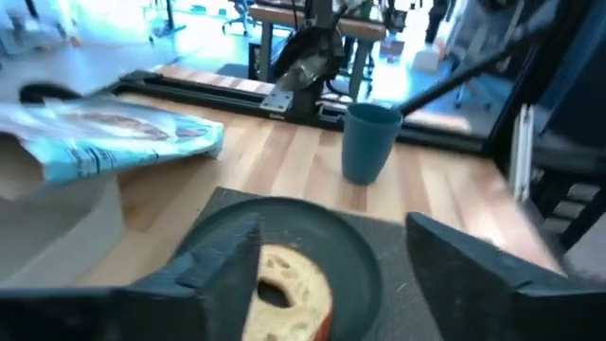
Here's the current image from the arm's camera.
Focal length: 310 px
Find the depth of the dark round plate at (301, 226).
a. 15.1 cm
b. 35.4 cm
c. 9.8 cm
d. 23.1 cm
b.
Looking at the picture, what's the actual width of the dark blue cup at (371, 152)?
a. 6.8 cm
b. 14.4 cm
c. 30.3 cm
a.
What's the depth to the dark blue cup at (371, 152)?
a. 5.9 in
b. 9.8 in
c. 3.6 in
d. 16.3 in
d.
